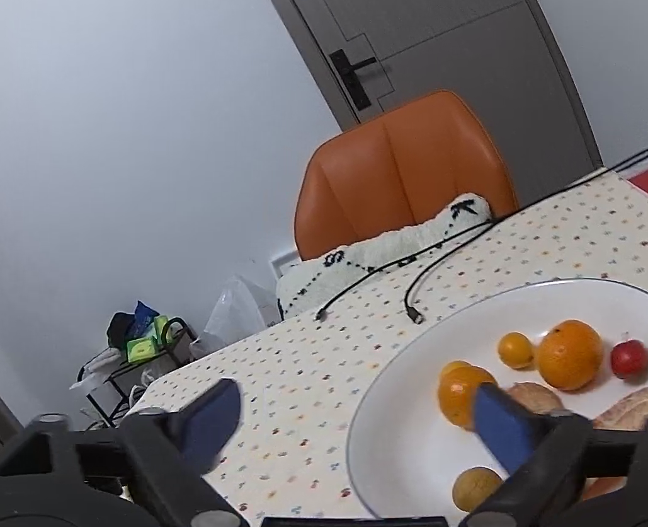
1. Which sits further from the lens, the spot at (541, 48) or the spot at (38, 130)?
The spot at (38, 130).
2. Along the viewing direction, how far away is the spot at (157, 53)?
Close to 1.65 m.
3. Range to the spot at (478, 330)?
Roughly 0.32 m from the viewpoint.
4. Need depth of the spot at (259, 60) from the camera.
Close to 1.62 m.
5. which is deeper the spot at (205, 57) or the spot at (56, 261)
The spot at (56, 261), by depth.
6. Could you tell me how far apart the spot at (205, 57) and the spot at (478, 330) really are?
Around 1.66 m, point to point.
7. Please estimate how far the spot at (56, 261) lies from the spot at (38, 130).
I get 0.63 m.
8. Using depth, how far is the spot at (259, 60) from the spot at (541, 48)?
Close to 1.04 m.
